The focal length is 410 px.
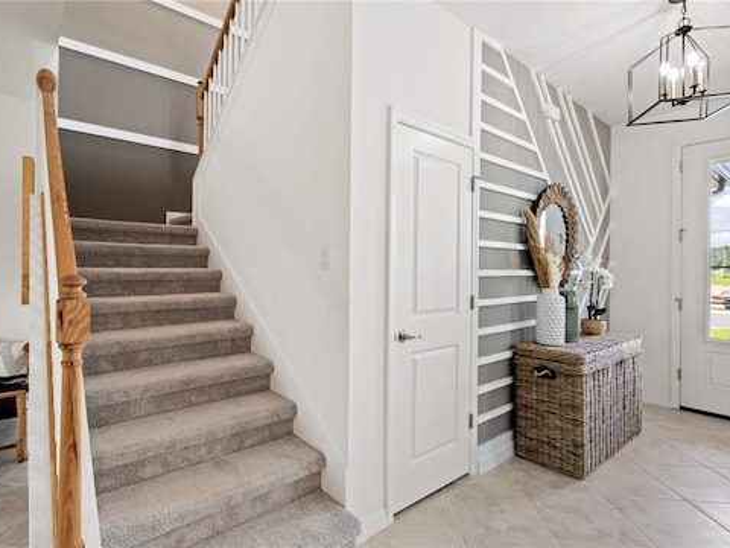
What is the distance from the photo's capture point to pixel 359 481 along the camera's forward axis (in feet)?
6.48

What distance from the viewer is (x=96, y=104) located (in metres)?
3.70

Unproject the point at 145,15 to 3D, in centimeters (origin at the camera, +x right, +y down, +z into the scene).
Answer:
(-218, -255, 383)

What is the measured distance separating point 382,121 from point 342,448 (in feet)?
5.29

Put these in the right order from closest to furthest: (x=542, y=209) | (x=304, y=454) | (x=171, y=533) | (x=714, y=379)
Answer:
(x=171, y=533) → (x=304, y=454) → (x=542, y=209) → (x=714, y=379)

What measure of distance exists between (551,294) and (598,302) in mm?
1584

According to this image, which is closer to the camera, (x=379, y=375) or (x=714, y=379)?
(x=379, y=375)

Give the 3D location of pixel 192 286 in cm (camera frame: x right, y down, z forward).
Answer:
(-125, 9, 282)

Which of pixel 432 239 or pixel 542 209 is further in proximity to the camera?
pixel 542 209

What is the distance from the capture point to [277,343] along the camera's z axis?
2387 millimetres

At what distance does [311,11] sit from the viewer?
217 cm

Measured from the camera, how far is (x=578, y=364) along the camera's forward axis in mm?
2683

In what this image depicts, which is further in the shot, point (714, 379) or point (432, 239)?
point (714, 379)

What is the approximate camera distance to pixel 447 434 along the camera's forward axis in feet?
8.18

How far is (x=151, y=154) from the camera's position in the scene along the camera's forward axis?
160 inches

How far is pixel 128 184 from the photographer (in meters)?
3.92

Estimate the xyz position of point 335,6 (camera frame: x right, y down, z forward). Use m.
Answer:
(-0.16, -1.31, 2.02)

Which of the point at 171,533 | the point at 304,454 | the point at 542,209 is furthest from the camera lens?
the point at 542,209

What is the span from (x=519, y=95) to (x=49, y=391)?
3.42 metres

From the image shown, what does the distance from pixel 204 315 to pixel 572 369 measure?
7.74 ft

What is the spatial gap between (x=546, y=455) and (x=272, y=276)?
2.13m

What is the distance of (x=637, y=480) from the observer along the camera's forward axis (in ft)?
9.01

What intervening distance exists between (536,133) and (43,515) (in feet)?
12.2
